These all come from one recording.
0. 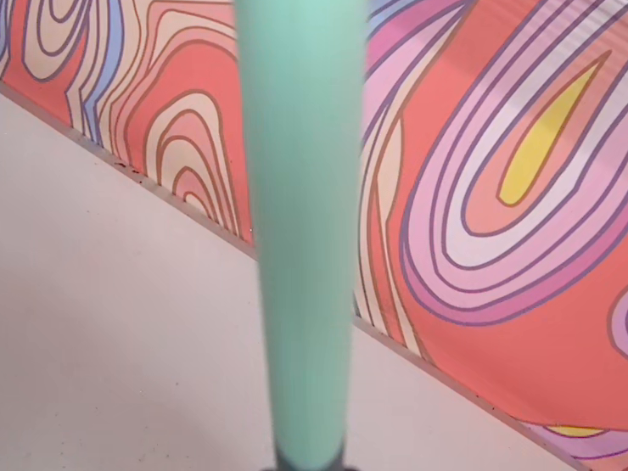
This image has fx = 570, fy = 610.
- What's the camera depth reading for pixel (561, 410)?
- The camera is 25.1 inches from pixel (561, 410).
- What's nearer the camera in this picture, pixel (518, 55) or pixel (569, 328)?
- Should be pixel (518, 55).
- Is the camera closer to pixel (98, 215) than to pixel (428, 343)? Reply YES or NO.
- YES.
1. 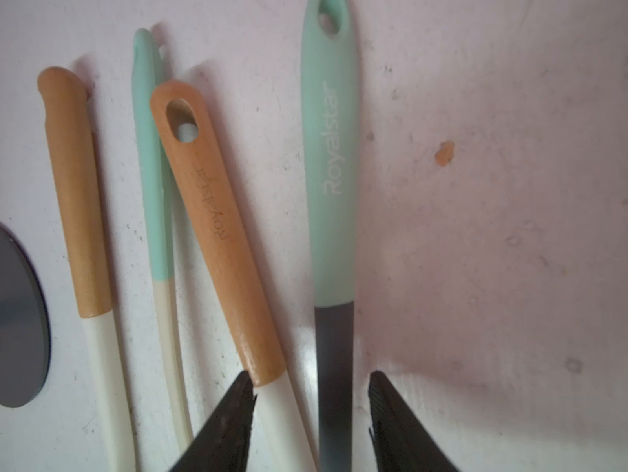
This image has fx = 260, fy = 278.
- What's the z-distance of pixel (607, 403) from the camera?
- Approximately 3.5 inches.
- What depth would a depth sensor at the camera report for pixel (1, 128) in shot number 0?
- Approximately 21.7 inches.
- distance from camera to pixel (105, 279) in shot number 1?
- Approximately 5.9 inches.
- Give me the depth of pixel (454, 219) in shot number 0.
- That's 22.6 inches.
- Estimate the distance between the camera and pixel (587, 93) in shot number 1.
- Estimated at 3.3 inches.
